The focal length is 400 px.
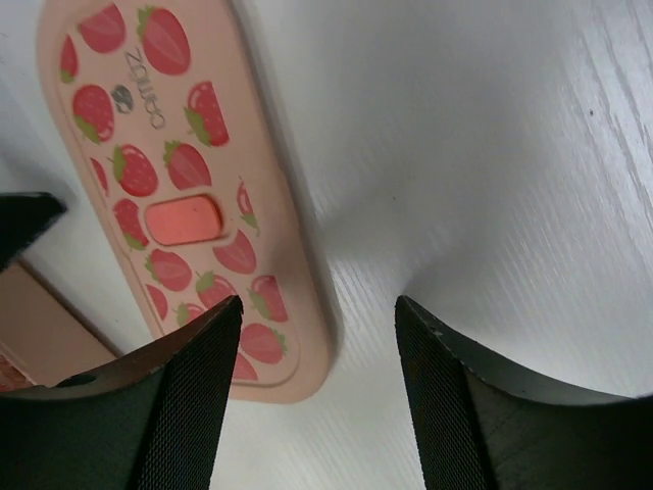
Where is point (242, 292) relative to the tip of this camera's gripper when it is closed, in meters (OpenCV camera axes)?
(-0.031, -0.002, 0.018)

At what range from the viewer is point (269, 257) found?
156 mm

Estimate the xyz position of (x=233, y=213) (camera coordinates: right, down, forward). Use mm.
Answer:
(-36, -13, 154)

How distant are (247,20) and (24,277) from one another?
206mm

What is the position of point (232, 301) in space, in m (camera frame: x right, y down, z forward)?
(-0.032, 0.018, 0.137)

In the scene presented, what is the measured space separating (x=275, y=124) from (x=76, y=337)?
184 mm

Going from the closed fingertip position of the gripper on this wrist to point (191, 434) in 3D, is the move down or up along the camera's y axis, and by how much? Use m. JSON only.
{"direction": "down", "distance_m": 0.024}

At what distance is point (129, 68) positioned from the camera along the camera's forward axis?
149 mm

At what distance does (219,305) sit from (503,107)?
0.105m

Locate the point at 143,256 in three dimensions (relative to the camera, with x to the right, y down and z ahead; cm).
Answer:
(-8.6, 0.4, 18.6)

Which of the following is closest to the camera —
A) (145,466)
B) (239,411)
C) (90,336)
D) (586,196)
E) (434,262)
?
(145,466)

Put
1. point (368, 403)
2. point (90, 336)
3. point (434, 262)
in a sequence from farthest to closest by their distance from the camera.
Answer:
point (90, 336)
point (368, 403)
point (434, 262)

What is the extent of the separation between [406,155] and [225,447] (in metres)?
0.200

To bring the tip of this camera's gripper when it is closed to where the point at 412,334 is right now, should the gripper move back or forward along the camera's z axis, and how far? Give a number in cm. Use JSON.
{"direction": "back", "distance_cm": 2.4}

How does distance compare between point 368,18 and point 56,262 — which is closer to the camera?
point 368,18

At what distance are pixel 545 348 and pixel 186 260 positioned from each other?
0.470ft

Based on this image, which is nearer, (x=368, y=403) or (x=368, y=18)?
(x=368, y=18)

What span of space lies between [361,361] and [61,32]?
0.179m

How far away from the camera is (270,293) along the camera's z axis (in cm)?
16.2

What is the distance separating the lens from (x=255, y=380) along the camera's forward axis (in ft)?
0.610

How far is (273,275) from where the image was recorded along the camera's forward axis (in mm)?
159

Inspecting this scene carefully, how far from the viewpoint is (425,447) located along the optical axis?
10.8cm

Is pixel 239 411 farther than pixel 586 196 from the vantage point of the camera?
Yes

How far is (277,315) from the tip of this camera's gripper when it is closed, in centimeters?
2.5

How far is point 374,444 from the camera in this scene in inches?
7.16

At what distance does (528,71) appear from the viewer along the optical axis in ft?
0.344

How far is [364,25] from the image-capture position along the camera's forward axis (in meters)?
0.116
